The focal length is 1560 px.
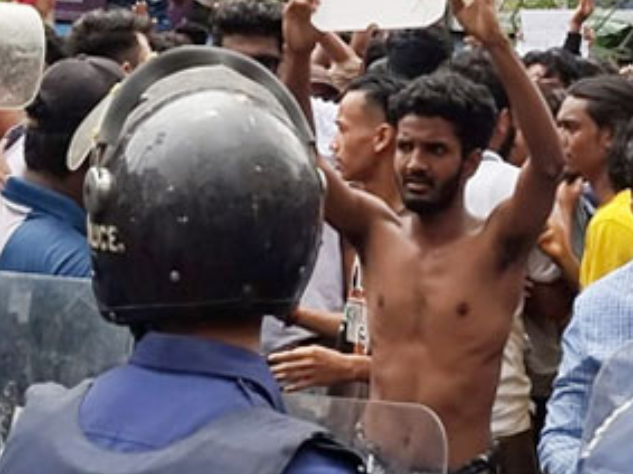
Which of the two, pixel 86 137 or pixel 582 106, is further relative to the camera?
pixel 582 106

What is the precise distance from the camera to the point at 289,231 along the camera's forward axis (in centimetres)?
236

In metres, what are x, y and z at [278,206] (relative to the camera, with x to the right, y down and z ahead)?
(-0.06, -0.05, 2.33)

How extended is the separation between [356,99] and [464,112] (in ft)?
2.81

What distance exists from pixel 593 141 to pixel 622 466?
3.98 metres

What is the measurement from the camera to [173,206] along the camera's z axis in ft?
7.53

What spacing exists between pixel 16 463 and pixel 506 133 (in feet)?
15.9

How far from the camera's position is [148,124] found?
2.39 meters

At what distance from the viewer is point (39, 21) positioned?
138 inches

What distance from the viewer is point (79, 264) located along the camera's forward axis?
395 centimetres

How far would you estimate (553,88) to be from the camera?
24.4ft

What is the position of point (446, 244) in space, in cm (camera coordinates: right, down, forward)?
(40, 2, 484)

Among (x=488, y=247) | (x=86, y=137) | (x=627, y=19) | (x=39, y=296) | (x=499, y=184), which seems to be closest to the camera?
(x=86, y=137)

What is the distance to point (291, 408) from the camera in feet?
8.50

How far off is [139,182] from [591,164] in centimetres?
367

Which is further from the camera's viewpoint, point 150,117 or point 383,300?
point 383,300

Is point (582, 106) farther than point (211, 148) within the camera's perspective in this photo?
Yes

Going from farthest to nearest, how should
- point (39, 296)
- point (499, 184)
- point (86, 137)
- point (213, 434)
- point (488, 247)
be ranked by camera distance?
point (499, 184) → point (488, 247) → point (39, 296) → point (86, 137) → point (213, 434)

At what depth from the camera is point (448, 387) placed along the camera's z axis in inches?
186

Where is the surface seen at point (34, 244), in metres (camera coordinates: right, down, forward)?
(-0.73, 0.02, 4.07)

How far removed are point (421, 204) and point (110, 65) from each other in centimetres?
104

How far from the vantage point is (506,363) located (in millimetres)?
5128

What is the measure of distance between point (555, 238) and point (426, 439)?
302 cm
